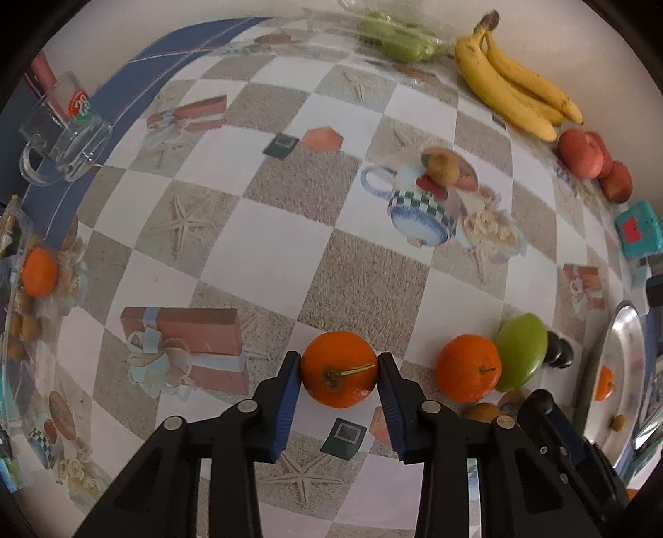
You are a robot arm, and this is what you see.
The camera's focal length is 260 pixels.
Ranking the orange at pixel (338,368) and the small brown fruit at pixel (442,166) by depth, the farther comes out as the small brown fruit.
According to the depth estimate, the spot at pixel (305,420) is thirteen centimetres from the camera.
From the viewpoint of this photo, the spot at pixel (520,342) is twelve centimetres away.
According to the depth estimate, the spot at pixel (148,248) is fourteen centimetres from the camera.
